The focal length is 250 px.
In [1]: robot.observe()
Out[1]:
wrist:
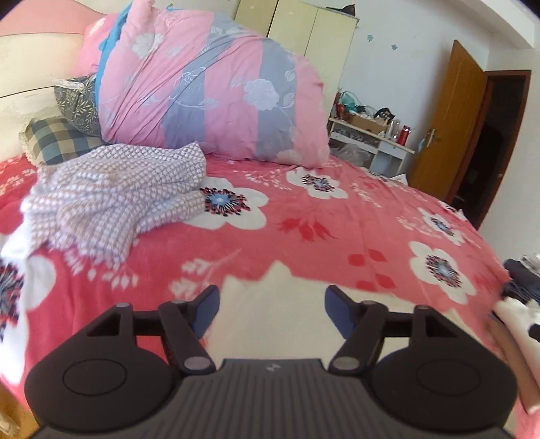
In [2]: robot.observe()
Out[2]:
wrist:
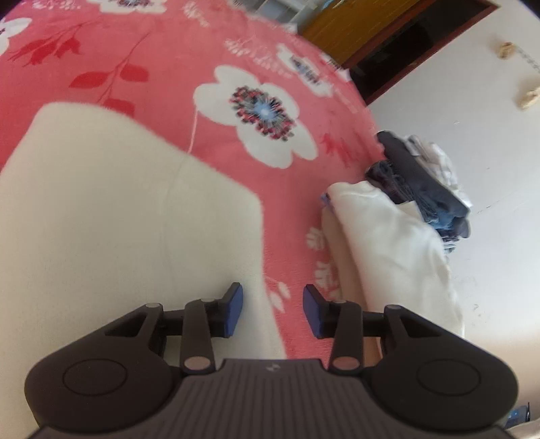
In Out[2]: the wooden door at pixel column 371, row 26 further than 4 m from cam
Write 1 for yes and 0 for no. 0
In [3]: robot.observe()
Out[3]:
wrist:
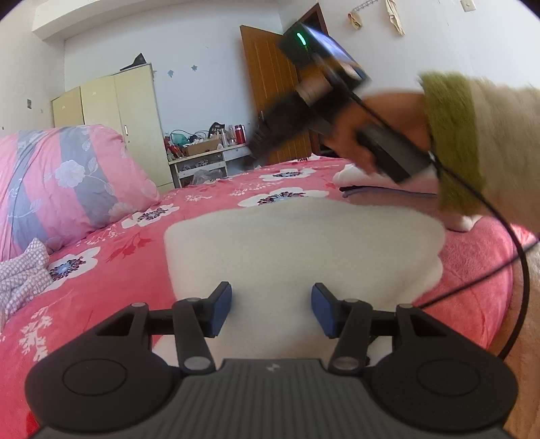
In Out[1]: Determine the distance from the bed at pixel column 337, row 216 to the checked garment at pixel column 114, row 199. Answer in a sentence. The distance separating the bed at pixel column 337, row 216 and the checked garment at pixel column 114, row 199 is roughly 0.537 m.
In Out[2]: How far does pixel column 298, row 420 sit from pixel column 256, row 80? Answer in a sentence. The segment joining pixel column 256, row 80 and pixel column 298, row 420 has a length of 0.530 m.
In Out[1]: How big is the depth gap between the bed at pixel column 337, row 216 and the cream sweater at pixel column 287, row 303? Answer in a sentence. The bed at pixel column 337, row 216 sits deeper in the scene than the cream sweater at pixel column 287, row 303, by 0.328 m.
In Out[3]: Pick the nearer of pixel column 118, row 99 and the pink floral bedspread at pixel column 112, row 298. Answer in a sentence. Of the two, pixel column 118, row 99 and the pink floral bedspread at pixel column 112, row 298, the one nearest the camera is the pink floral bedspread at pixel column 112, row 298.
